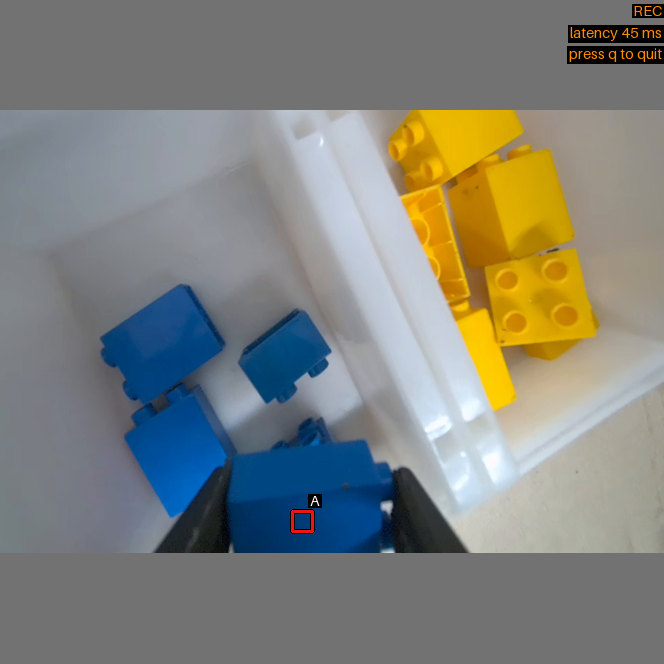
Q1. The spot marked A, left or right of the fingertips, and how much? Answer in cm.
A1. left by 0.3

